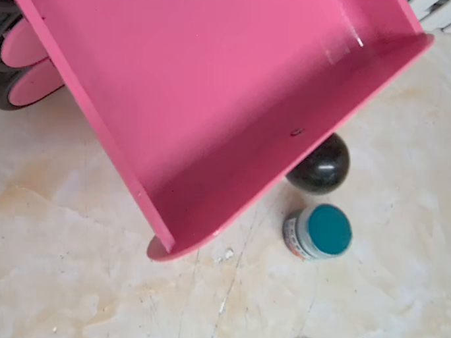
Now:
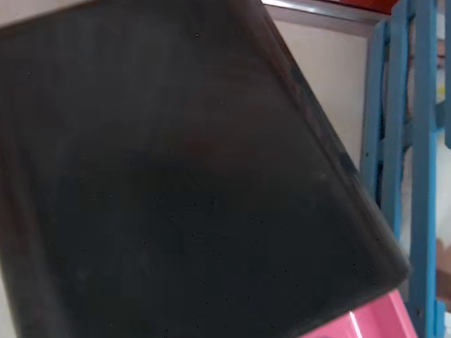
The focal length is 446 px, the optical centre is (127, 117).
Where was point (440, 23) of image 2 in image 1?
out of view
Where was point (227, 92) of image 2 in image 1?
out of view
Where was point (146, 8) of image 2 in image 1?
out of view
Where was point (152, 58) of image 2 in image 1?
out of view
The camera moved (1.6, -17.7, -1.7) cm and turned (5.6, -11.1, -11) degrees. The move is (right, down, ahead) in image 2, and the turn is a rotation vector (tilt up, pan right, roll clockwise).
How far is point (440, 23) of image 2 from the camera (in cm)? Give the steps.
Same point in image 1: out of view, so can't triangulate
Depth ~ 36.8 cm
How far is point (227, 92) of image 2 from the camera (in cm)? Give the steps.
Same point in image 1: out of view, so can't triangulate
Depth ~ 23.7 cm
